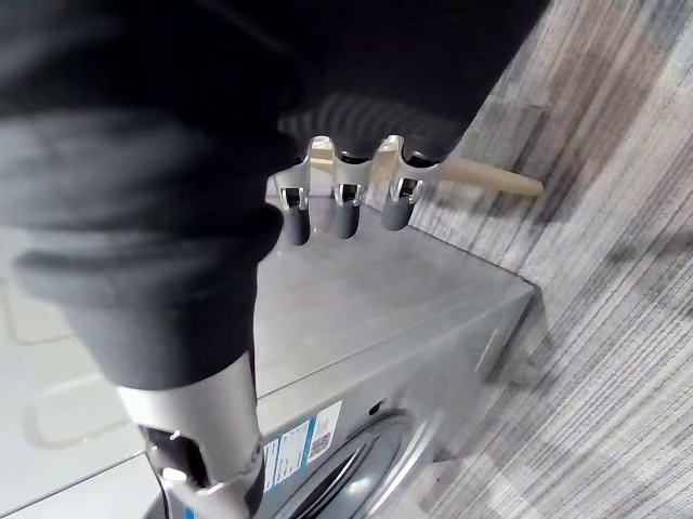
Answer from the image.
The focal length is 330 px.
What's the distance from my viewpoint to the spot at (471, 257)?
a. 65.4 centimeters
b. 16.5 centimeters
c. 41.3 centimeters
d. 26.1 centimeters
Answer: a.
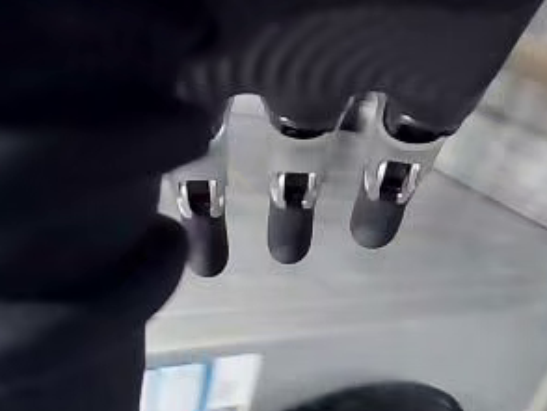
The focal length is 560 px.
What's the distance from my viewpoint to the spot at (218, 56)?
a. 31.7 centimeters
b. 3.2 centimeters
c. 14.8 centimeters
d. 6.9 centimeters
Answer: d.
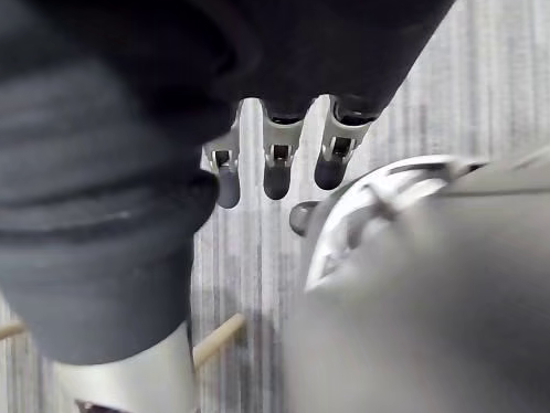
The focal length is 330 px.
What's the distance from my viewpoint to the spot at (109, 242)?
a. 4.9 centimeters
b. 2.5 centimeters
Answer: a.
